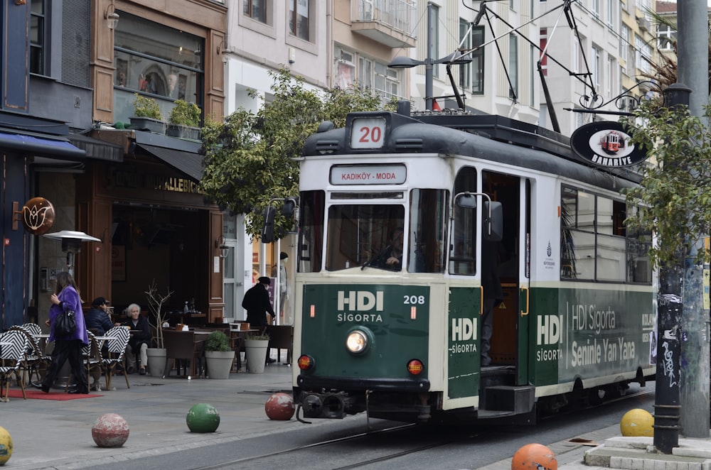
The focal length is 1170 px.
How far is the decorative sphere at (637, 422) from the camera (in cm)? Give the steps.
Edges: (619, 423), (654, 423)
True span: about 34.4 cm
Span in the image = 654 - 619 = 35 px
Distance from the camera = focal length * true span / span in the image = 1170 * 34.4 / 35 = 1149.9 cm
